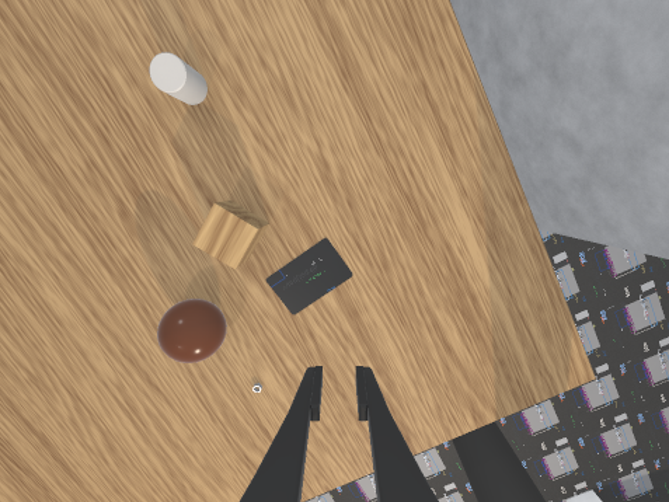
Prompt: Determine whether the card at x=309, y=276 is located at a distance greater than 0.2 meters from the camera.
Response: Yes

Prompt: the cube at x=230, y=233 further than 0.1 meters from cam
Response: Yes

Prompt: What's the range from the camera to the ball at x=191, y=330?
Response: Relative to the camera, the ball at x=191, y=330 sits at a depth of 0.309 meters.

Prompt: Is it the point at x=382, y=264 or the cylinder at x=177, y=79 that's farther from the camera?
Response: Checking the point at x=382, y=264 against the cylinder at x=177, y=79, the farther from the camera turns out to be the point at x=382, y=264.

Prompt: The point at x=226, y=198 — depth?
Response: The point at x=226, y=198 is at a depth of 0.344 meters.

Prompt: Which of the point at x=247, y=25 and the point at x=565, y=111 is at the front, depth-wise?
Response: In the comparison between the point at x=247, y=25 and the point at x=565, y=111, the closer to the camera is the point at x=247, y=25.

Prompt: camera distance: the point at x=547, y=150 less than the point at x=72, y=324?
Response: No

Prompt: distance from camera to the point at x=515, y=53?
Response: The estimated depth of the point at x=515, y=53 from the camera is 0.635 meters.

